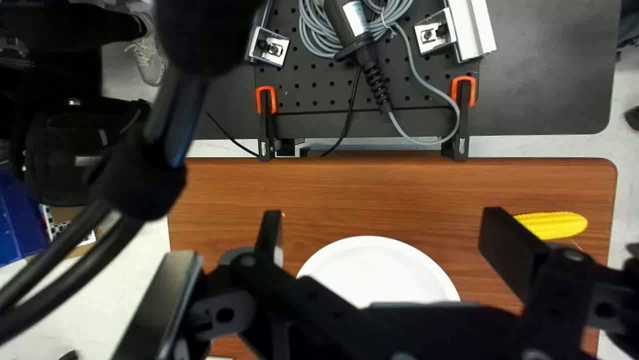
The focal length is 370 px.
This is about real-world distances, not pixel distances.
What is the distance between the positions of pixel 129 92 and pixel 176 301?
1542 mm

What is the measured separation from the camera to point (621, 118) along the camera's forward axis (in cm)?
110.6

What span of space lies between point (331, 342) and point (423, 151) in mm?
476

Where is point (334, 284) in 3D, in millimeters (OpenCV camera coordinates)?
(20, 145, 514)

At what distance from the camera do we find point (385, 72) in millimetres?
512

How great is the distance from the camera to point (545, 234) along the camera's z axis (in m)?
0.44

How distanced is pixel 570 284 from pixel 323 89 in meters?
0.47

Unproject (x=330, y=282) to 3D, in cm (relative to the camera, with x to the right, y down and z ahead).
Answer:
(1.3, 14.0, 50.7)

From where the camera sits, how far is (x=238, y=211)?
0.57 metres

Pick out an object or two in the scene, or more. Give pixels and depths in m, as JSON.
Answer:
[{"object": "corn", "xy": [556, 225], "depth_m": 0.436}]

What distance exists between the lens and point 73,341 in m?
1.97

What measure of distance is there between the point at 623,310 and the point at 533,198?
391 millimetres

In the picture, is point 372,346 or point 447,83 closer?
point 372,346

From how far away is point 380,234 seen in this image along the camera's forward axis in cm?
52.0

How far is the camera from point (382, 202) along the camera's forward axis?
51.1cm

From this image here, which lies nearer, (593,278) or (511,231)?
(593,278)

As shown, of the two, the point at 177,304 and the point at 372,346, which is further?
the point at 177,304

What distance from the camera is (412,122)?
1.710 ft
